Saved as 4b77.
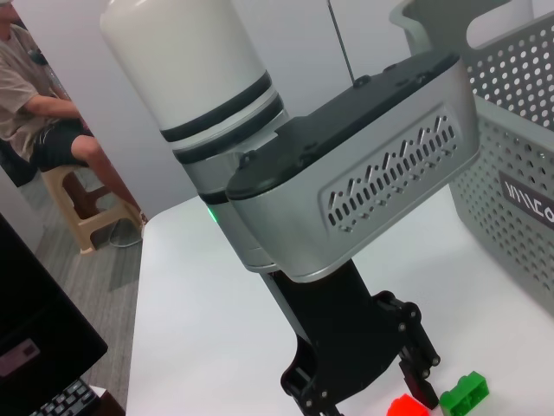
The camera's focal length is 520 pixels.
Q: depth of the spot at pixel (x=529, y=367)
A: 339 millimeters.
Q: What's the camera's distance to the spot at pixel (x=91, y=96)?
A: 759 millimeters.
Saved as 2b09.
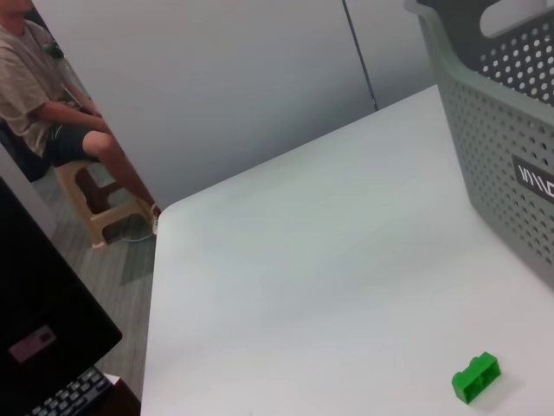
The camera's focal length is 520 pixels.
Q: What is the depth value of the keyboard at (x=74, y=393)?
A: 768 millimeters.
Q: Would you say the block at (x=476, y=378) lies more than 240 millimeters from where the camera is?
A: Yes.
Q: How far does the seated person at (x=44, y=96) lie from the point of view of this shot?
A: 2096 millimeters.
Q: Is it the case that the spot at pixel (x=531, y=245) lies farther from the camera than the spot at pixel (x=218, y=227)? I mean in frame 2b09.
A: No.
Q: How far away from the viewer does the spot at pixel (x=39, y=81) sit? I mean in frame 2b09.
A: 2090 millimeters.
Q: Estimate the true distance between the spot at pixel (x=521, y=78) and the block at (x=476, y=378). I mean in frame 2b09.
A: 280 millimeters.
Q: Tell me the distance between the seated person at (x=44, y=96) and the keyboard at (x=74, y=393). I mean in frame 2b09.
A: 1639 millimeters.
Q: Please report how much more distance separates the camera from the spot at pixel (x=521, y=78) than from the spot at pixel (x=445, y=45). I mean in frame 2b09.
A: 110 millimeters.
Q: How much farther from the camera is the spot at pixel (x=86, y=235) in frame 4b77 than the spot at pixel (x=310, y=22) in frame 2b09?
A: 1598 millimeters.
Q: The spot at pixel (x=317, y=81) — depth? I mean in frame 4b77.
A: 760 millimeters.
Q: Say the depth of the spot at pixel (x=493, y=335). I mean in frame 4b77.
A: 368 millimeters.
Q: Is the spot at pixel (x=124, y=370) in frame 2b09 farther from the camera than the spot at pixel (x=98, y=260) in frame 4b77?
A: No.
